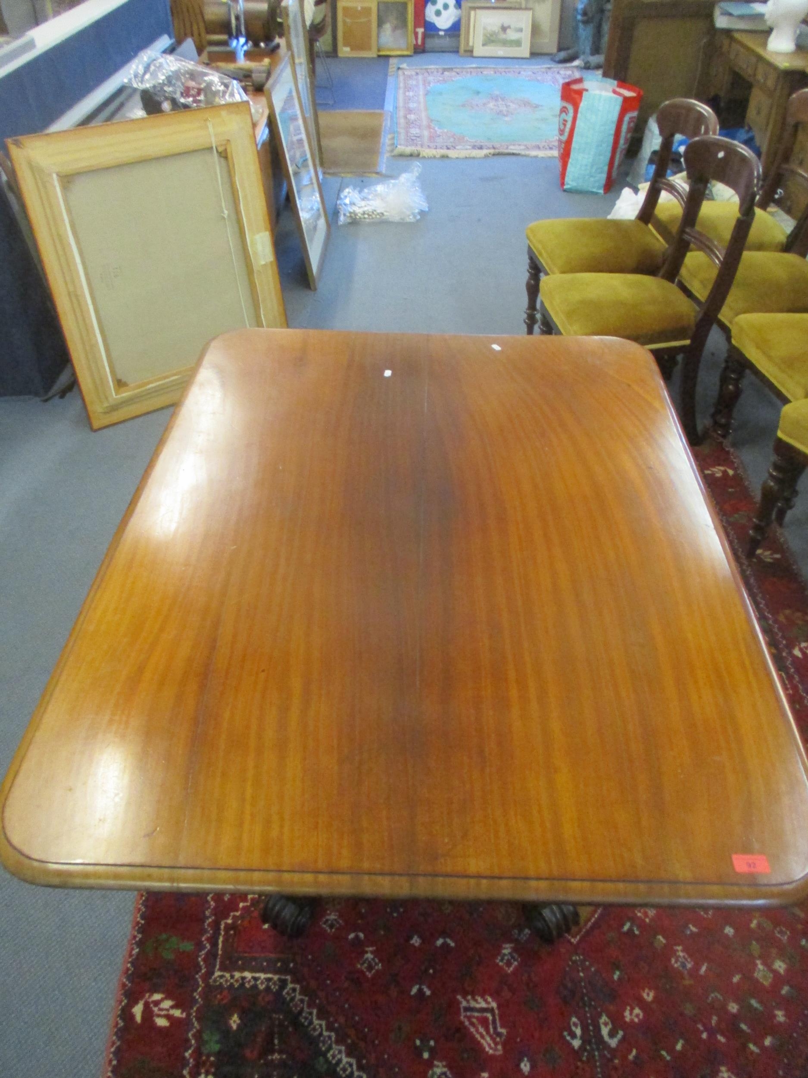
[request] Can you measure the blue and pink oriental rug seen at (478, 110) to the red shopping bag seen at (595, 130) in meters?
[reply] 1.30 meters
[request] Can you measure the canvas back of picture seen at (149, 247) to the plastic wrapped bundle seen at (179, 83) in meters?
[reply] 0.66 meters
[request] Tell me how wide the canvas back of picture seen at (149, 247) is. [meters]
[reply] 0.82 meters
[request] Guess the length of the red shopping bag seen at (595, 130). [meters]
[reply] 0.46 meters
